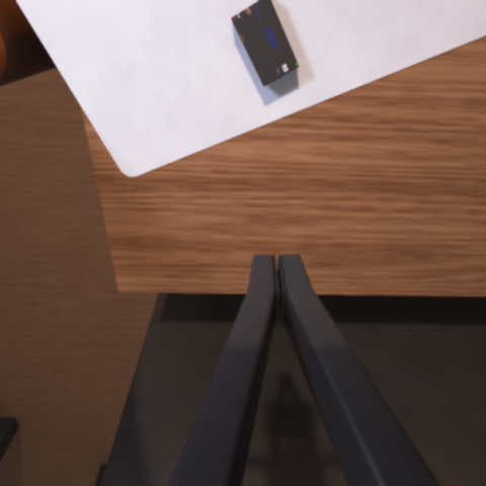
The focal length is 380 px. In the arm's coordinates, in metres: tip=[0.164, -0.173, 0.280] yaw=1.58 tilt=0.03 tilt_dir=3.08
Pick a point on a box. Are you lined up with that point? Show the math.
Box: pixel (265, 41)
Spot straight below the gripper: (256, 100)
Error right in the picture: about 0.009 m
Error up in the picture: about 0.055 m
Picture right, in the arm's axes = (cos(yaw), sin(yaw)) = (cos(1.58), sin(1.58)) = (-0.009, 1.000)
Picture up, in the arm's axes = (-sin(yaw), cos(yaw)) = (-1.000, -0.009)
Move = error right * picture right + error up * picture up = 0.009 * (-0.009, 1.000) + 0.055 * (-1.000, -0.009) = (-0.055, 0.009) m
Target = tip + move = (0.164, -0.173) + (-0.055, 0.009) = (0.109, -0.164) m
Length of the move = sqrt((-0.055)^2 + 0.009^2) = 0.056 m
Lined up (within 0.02 m)? 0.056 >= 0.02, so no
